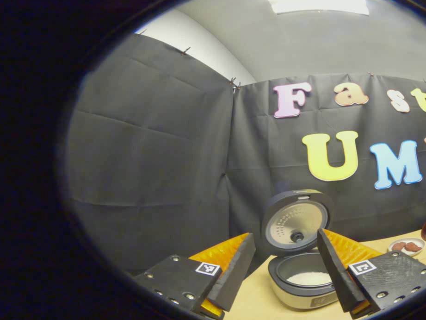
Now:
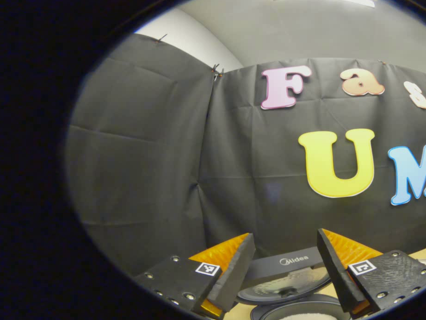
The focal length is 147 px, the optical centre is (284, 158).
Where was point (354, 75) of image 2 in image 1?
[345, 88]
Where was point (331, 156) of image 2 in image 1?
[326, 151]
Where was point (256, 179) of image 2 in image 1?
[272, 168]
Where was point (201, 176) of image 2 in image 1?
[229, 168]
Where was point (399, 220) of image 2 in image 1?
[384, 201]
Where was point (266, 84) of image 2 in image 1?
[277, 97]
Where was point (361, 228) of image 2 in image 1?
[351, 206]
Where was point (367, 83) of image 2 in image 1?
[355, 94]
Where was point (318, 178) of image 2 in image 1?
[317, 167]
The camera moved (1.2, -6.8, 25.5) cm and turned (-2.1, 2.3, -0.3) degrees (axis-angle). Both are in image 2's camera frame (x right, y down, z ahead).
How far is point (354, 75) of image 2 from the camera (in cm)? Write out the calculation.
Same point in image 1: (345, 88)
Lens distortion: too large to triangulate
Depth by eye ~ 70.3 cm
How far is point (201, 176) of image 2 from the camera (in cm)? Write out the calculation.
Same point in image 1: (229, 168)
Lens distortion: too large to triangulate
Depth by eye ~ 68.1 cm
